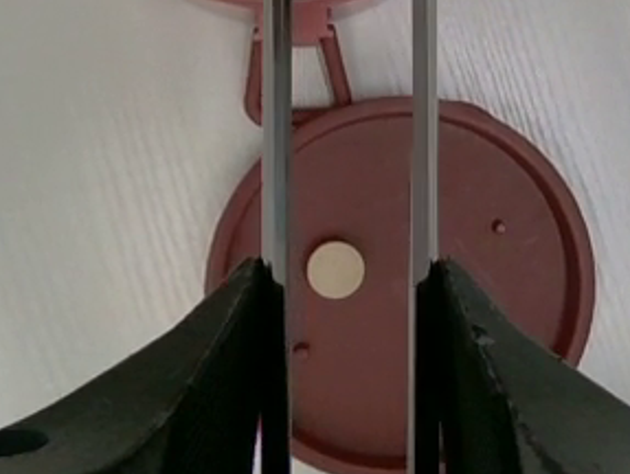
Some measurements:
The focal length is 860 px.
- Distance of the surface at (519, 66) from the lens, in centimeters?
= 31.8
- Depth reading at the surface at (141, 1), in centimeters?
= 31.3
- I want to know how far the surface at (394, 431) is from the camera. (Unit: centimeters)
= 33.4
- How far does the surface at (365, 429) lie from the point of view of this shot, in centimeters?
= 33.4
